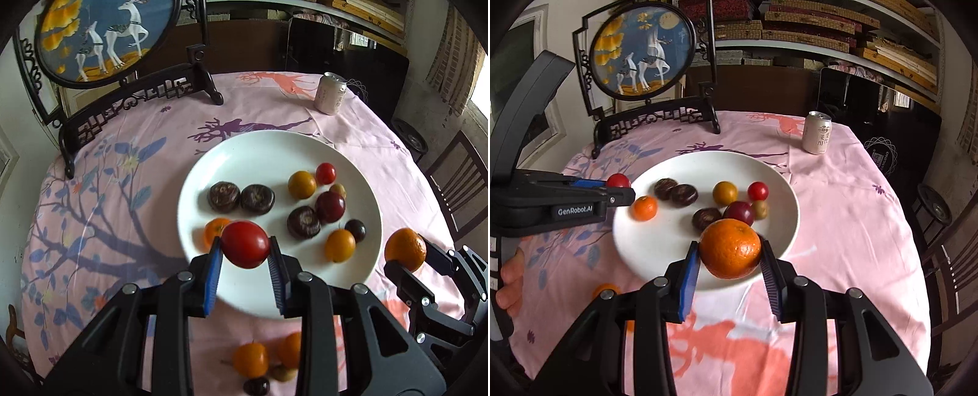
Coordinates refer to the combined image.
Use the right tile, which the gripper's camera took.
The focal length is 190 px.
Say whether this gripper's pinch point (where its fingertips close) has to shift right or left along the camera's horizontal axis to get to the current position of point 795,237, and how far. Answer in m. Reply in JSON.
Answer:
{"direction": "right", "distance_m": 0.070}

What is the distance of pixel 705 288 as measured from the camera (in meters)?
0.163

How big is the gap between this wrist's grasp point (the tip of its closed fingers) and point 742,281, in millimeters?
58

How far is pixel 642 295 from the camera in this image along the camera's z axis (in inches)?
2.46

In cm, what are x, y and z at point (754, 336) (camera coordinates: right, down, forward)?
(2.4, 14.0, 15.1)

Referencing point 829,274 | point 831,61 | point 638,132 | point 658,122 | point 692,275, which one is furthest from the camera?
point 831,61

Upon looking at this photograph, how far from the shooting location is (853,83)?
0.729 metres

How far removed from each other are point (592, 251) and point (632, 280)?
0.094 metres

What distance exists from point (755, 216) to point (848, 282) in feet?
0.494

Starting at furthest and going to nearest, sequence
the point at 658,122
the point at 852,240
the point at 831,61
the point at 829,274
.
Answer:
the point at 831,61, the point at 658,122, the point at 852,240, the point at 829,274

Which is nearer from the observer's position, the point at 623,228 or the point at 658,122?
the point at 623,228

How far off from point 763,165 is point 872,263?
230 millimetres

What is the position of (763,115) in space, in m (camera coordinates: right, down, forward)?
(0.106, -0.279, 0.577)

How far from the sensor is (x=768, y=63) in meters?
0.936

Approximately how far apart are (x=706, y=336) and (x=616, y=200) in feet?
0.525

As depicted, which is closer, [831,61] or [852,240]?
[852,240]

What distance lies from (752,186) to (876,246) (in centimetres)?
21.0

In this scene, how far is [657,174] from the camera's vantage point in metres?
0.307

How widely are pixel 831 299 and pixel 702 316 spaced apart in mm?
151

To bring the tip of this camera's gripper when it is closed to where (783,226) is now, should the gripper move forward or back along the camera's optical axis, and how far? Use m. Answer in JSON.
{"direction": "forward", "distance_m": 0.101}

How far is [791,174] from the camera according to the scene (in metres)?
0.323

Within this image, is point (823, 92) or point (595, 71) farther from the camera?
point (823, 92)

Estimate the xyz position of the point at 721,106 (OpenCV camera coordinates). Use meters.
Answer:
(-0.064, -0.596, 1.103)

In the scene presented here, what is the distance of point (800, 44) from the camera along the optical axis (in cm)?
76.2

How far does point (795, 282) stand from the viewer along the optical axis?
0.238ft

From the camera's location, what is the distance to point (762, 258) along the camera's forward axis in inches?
4.26

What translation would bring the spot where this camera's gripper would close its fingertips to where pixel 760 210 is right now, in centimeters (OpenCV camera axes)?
(3.7, -2.1, 11.5)
